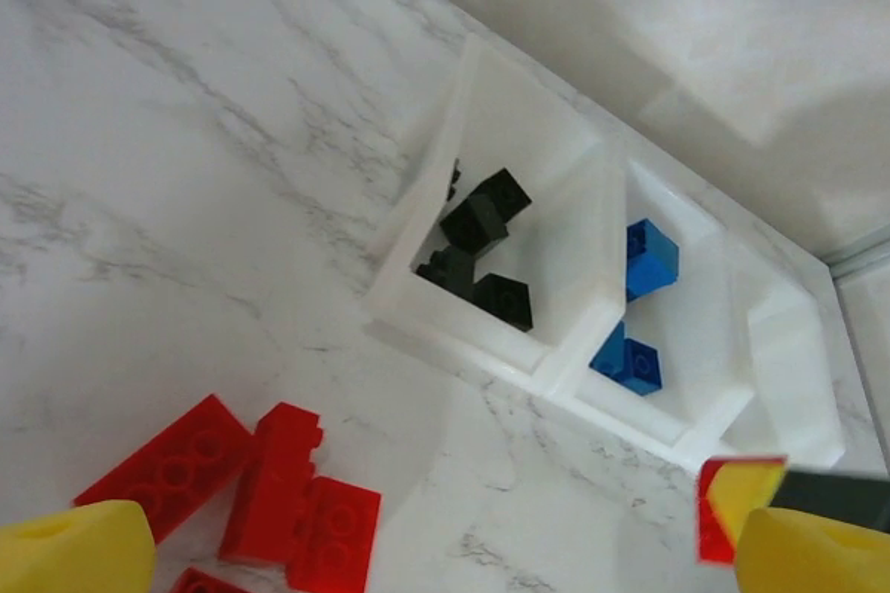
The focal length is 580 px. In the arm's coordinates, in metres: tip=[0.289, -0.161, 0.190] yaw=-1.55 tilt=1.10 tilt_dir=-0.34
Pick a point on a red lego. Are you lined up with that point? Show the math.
Red lego: pixel (177, 471)
Going straight down, the gripper lands at: (201, 591)
Offset right in the picture ≈ -0.016 m
Offset up in the picture ≈ 0.043 m
Picture right, in the arm's axes = (cos(yaw), sin(yaw)) = (cos(-1.55), sin(-1.55)) = (0.021, -1.000)
Picture up, in the arm's axes = (-sin(yaw), cos(yaw)) = (1.000, 0.021)
Move = offset right × picture right + offset up × picture up = -0.016 × (0.021, -1.000) + 0.043 × (1.000, 0.021) = (0.043, 0.017) m
Goal = tip + move = (0.289, -0.161) + (0.043, 0.017) = (0.332, -0.144) m
Distance to move = √(0.043² + 0.017²) = 0.046 m
Lined up (within 0.02 m)? 0.046 ≥ 0.02, so no
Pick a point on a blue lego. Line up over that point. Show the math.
Blue lego: pixel (653, 251)
Going straight down, the gripper lands at: (201, 591)
Offset right in the picture ≈ 0.238 m
Offset up in the picture ≈ 0.222 m
Picture right, in the arm's axes = (cos(yaw), sin(yaw)) = (cos(-1.55), sin(-1.55)) = (0.021, -1.000)
Picture up, in the arm's axes = (-sin(yaw), cos(yaw)) = (1.000, 0.021)
Move = offset right × picture right + offset up × picture up = 0.238 × (0.021, -1.000) + 0.222 × (1.000, 0.021) = (0.227, -0.233) m
Goal = tip + move = (0.289, -0.161) + (0.227, -0.233) = (0.516, -0.394) m
Distance to move = √(0.227² + (-0.233)²) = 0.325 m
Lined up before the move (within 0.02 m)? 0.325 ≥ 0.02, so no
